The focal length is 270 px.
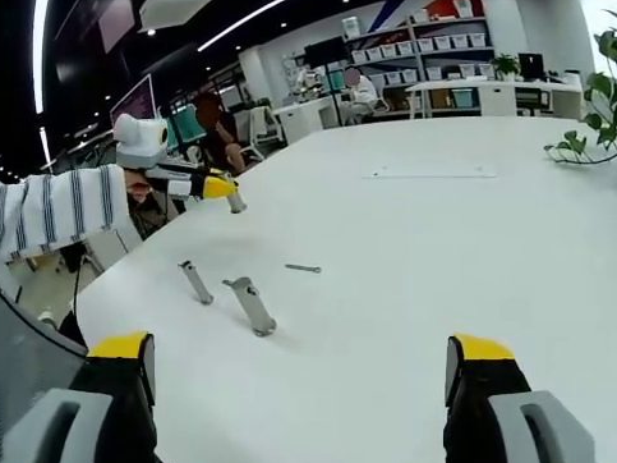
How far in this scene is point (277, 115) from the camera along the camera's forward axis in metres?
3.441

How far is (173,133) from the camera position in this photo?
1.697 metres

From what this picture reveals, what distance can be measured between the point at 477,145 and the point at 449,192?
296mm

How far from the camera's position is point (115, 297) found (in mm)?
391

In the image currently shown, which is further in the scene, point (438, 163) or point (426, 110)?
point (426, 110)

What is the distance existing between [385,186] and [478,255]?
0.260 meters

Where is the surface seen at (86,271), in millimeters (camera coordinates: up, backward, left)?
(-501, -2312, 2528)

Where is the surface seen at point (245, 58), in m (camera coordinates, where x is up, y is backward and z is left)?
(3.878, -5.058, 1.339)

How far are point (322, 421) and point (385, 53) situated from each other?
5.595m

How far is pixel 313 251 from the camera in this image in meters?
0.373

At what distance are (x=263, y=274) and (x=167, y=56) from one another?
199.0cm

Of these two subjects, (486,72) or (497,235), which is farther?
(486,72)

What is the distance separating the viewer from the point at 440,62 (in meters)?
3.762

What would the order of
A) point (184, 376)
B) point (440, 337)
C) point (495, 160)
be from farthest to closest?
point (495, 160)
point (184, 376)
point (440, 337)

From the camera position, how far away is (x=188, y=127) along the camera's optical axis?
1.669 meters

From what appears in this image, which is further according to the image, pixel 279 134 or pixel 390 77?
pixel 390 77

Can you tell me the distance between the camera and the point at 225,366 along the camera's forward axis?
23.4cm

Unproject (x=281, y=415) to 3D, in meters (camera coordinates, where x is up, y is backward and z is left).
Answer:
(-0.146, -0.179, 0.018)

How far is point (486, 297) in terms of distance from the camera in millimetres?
219

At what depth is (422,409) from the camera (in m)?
0.154

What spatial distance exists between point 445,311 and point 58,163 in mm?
5578

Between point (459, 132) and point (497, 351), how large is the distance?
78.1cm

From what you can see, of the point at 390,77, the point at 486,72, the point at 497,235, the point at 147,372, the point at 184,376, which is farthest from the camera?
the point at 390,77
